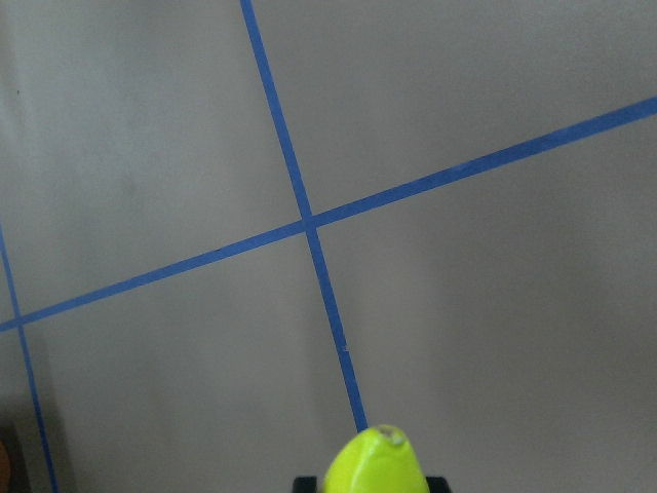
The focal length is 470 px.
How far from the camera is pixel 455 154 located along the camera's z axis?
33.0 cm

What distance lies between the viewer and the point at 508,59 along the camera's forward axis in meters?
0.313

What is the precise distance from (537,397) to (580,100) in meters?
0.194

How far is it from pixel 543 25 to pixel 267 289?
279 mm

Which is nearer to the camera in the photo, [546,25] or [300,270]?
[546,25]

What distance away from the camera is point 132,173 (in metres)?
0.463

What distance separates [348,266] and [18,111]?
17.16 inches

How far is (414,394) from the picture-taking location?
35.0 cm

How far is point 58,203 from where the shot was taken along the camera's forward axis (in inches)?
20.20

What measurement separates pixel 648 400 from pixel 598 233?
0.105m

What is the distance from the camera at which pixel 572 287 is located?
303 millimetres

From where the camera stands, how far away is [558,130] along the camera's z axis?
0.991 ft

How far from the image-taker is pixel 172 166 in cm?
44.1

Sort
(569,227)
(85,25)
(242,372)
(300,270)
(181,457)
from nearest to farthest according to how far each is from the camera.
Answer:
(569,227)
(300,270)
(242,372)
(181,457)
(85,25)

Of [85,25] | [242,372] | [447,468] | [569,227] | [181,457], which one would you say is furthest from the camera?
[85,25]

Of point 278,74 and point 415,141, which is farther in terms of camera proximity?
point 278,74

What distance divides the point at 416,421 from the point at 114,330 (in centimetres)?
31.7

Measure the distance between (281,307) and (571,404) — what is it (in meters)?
0.222

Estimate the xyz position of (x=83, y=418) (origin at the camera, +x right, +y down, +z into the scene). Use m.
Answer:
(-0.265, 0.188, 0.511)

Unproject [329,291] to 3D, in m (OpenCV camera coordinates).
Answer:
(0.000, 0.037, 0.377)

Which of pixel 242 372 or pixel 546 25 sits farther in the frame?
pixel 242 372

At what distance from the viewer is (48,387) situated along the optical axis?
0.534 meters

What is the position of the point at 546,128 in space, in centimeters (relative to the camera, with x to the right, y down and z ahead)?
(14.0, -7.5, 30.5)
